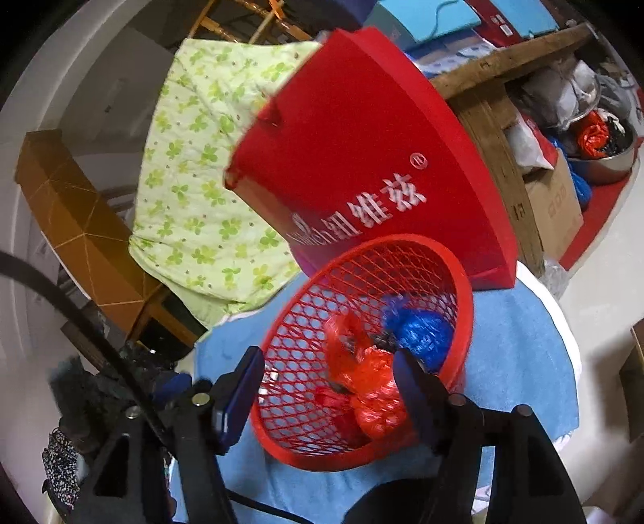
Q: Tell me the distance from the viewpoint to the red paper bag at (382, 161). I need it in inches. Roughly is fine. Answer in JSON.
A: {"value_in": 8}
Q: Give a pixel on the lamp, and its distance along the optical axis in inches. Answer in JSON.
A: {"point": null, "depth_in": null}
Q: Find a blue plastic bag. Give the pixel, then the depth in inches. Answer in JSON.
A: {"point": [421, 334], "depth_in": 9}
